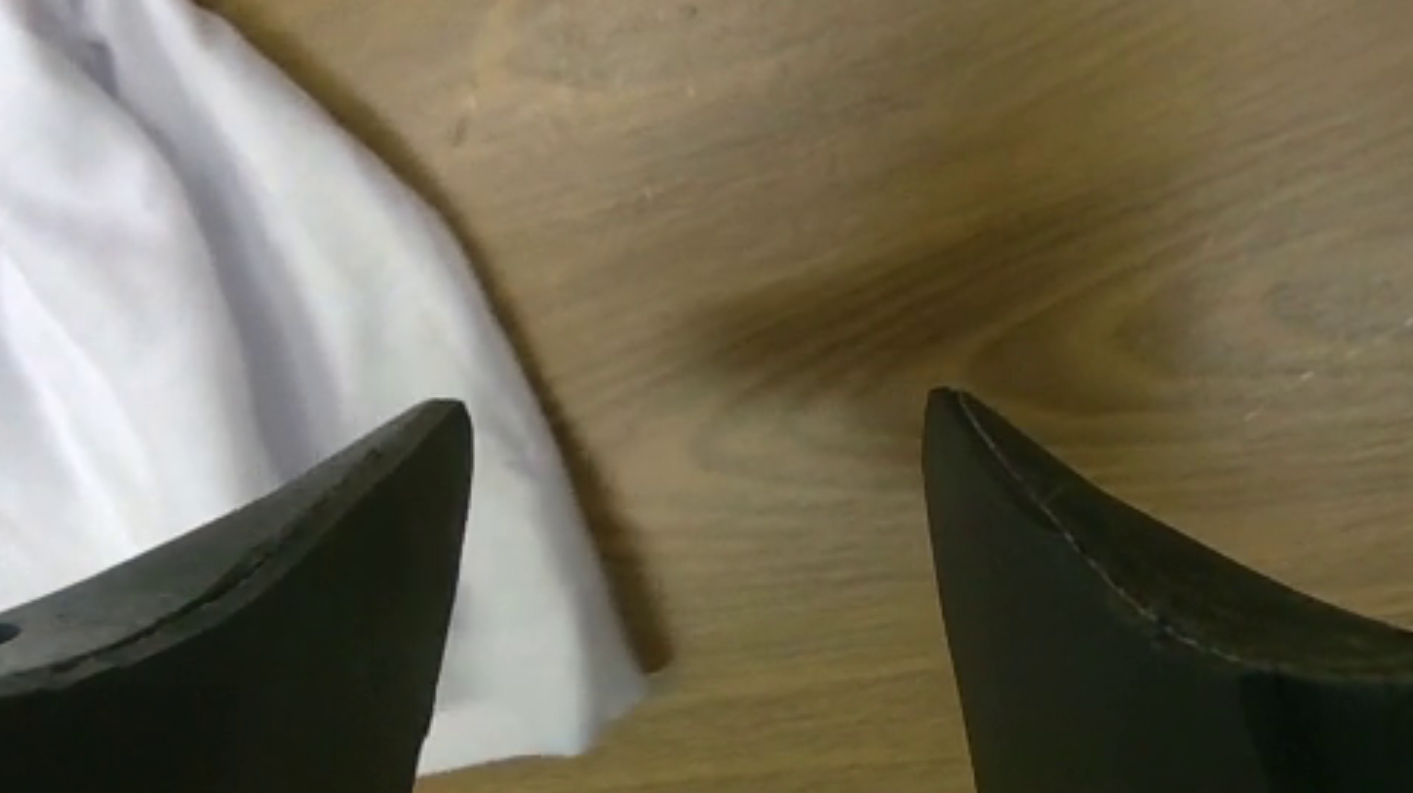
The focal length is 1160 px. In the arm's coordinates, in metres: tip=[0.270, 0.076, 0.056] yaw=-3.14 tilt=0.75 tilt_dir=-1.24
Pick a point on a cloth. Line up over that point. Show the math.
Cloth: pixel (106, 285)
Going straight down, the gripper lands at: (760, 362)
Gap right in the picture ≈ -0.115 m
Gap up in the picture ≈ 0.009 m
Picture right, in the arm's axes = (cos(yaw), sin(yaw)) = (cos(-3.14), sin(-3.14)) = (-1.000, -0.002)
Picture up, in the arm's axes = (-sin(yaw), cos(yaw)) = (0.002, -1.000)
Move = gap right * picture right + gap up * picture up = -0.115 * (-1.000, -0.002) + 0.009 * (0.002, -1.000) = (0.115, -0.009) m
New position = tip + move = (0.270, 0.076) + (0.115, -0.009) = (0.385, 0.067) m
Length of the move = sqrt(0.115^2 + (-0.009)^2) = 0.115 m
Lined up to begin with (within 0.02 m)? 0.115 >= 0.02, so no
